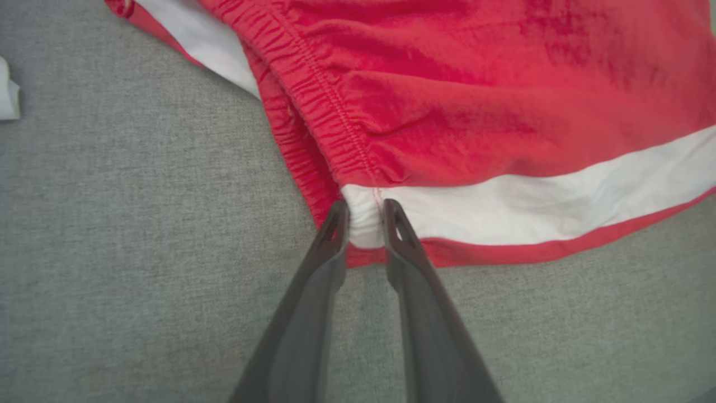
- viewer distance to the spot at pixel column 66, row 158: 11.3cm
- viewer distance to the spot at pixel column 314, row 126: 10.6cm
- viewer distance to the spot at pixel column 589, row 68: 13.2cm
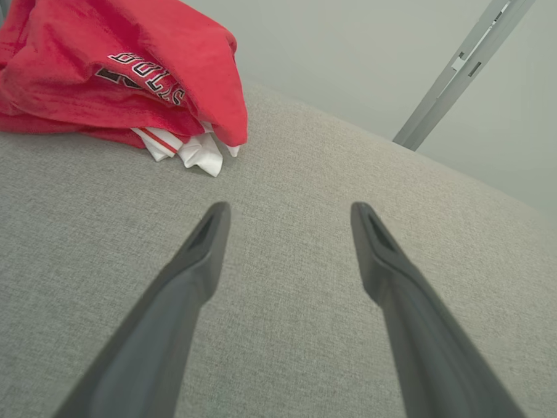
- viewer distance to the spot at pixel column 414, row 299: 7.0cm
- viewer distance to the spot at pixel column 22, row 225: 18.7cm
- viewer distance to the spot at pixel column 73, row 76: 19.3cm
